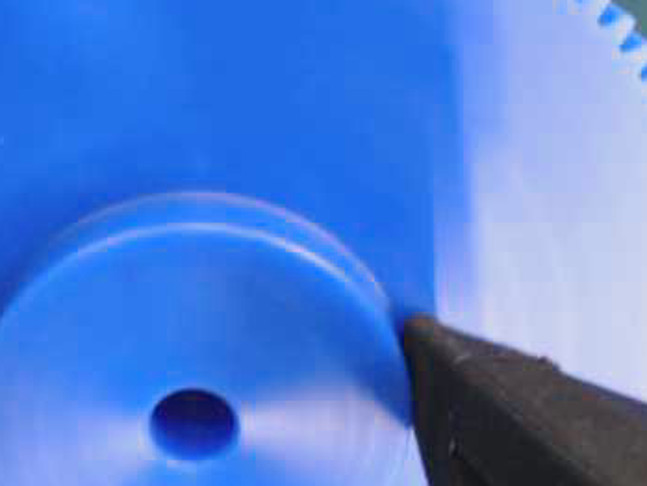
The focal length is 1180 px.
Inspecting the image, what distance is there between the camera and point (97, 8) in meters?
0.149

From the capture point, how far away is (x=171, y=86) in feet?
0.503

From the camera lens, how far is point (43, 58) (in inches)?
5.91

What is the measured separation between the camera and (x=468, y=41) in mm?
156

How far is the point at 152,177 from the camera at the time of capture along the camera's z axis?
0.510 ft

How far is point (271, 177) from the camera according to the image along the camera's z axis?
0.157 meters

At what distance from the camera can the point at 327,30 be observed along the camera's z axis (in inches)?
6.03
